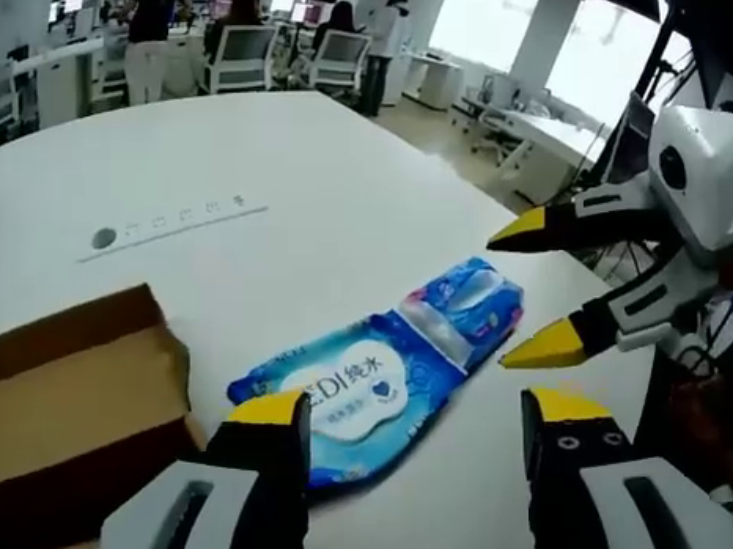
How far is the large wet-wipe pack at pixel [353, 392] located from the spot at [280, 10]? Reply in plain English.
Estimated: 535.3 centimetres.
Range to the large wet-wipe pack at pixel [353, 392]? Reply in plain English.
Depth: 25.2 centimetres.
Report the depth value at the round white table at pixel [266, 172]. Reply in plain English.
53.6 centimetres from the camera.
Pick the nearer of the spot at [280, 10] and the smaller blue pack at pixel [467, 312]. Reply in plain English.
Pretty sure it's the smaller blue pack at pixel [467, 312].
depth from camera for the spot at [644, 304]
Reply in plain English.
Somewhere near 12.5 centimetres.
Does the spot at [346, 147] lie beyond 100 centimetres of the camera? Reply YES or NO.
NO.
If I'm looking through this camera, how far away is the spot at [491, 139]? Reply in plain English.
344.1 centimetres or so.
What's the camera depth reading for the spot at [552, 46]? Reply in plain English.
About 325.7 centimetres.
